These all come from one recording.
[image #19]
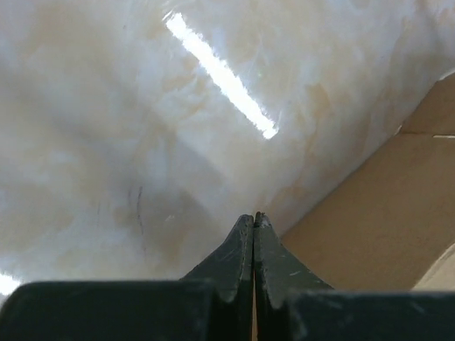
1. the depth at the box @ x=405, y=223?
14.8 centimeters
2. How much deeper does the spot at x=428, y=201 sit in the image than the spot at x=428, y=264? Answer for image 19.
2.5 centimeters
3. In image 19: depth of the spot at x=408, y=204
15.7 centimeters
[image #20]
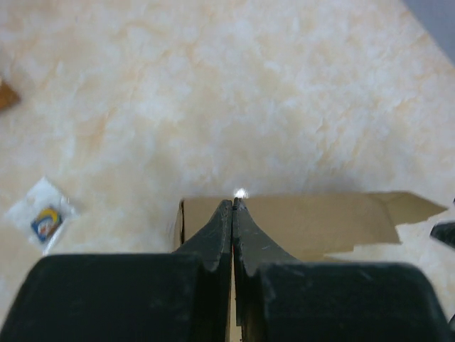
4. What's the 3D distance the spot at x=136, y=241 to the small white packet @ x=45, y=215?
9.1 centimeters
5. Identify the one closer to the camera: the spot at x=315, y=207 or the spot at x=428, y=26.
the spot at x=315, y=207
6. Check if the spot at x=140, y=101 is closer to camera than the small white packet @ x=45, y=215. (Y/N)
N
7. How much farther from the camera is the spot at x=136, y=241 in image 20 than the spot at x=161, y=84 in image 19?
13.8 centimeters
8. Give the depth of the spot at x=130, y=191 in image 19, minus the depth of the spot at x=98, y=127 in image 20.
-15.0 centimeters
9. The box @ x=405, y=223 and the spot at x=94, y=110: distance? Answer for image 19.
14.4 centimeters
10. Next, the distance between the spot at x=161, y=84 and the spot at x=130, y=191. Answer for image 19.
5.1 centimeters
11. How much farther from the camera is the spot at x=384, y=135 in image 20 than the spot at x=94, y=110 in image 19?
25.5 centimeters
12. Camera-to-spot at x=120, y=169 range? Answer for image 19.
15.7 centimeters
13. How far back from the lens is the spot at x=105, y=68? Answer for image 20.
32.8 centimeters
